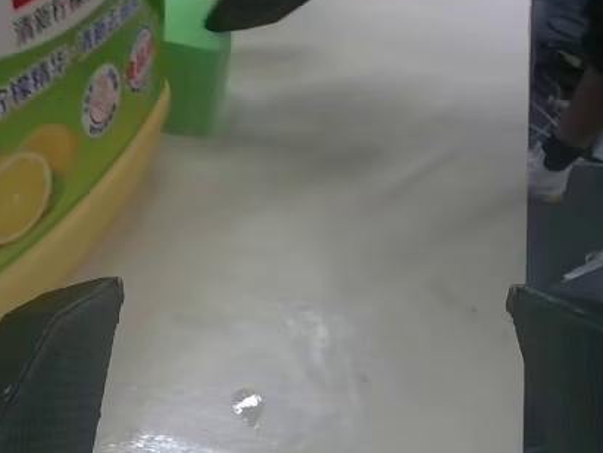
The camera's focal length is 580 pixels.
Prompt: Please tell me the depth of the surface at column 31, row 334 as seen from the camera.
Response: It's about 7.0 cm away.

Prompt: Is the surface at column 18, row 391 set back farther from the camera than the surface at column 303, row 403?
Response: Nope

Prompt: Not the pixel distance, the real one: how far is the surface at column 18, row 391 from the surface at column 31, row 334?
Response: Just about 1.0 cm.

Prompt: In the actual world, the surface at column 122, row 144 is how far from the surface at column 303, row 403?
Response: Looks like 10.7 cm.

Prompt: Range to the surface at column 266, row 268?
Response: I'd estimate 23.8 cm.

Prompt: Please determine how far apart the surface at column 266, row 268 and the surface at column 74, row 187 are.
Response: Estimated: 9.1 cm.

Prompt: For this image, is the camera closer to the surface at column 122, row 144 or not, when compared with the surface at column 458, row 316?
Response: Yep

